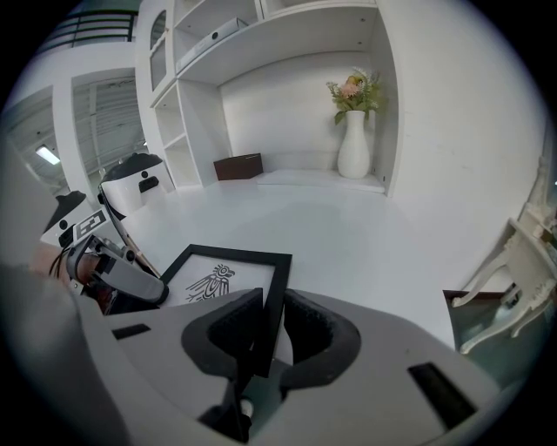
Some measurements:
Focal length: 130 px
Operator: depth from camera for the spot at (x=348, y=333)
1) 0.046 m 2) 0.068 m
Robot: 1
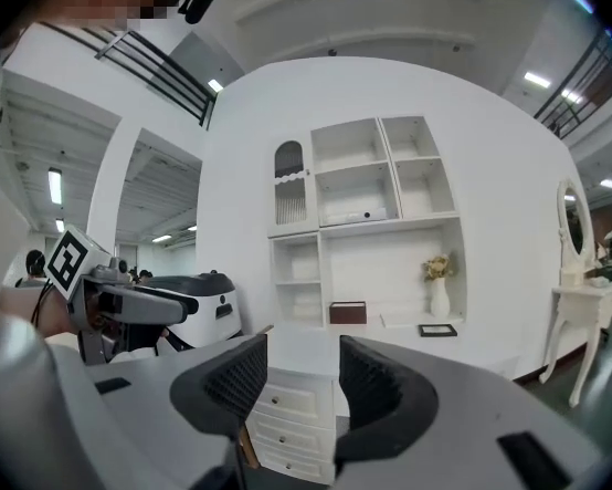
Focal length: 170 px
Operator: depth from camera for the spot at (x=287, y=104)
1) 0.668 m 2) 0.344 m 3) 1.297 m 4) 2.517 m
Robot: 3
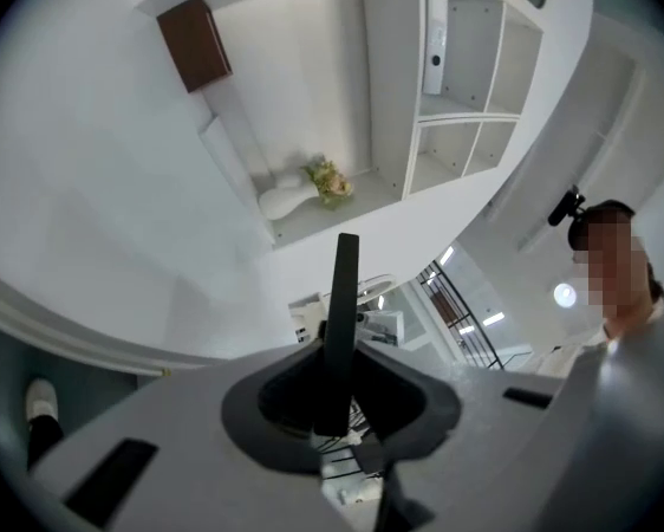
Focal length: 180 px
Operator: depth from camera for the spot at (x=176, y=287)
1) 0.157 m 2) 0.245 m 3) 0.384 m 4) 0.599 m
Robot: 1
